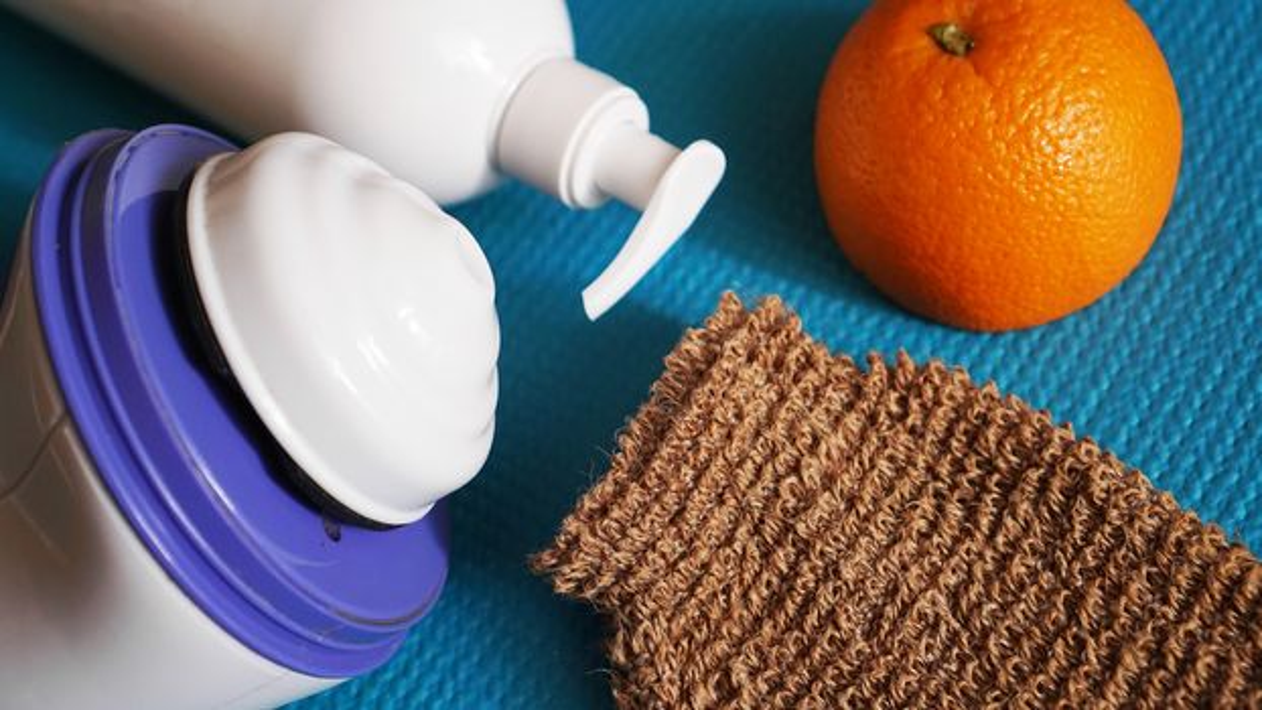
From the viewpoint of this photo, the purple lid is 33 centimetres away.
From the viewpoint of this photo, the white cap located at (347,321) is 33 centimetres away.
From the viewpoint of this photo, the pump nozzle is 39 centimetres away.
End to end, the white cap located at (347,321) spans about 7 centimetres.
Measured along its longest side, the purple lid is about 11 centimetres.
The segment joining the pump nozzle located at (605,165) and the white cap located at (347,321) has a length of 8 centimetres.
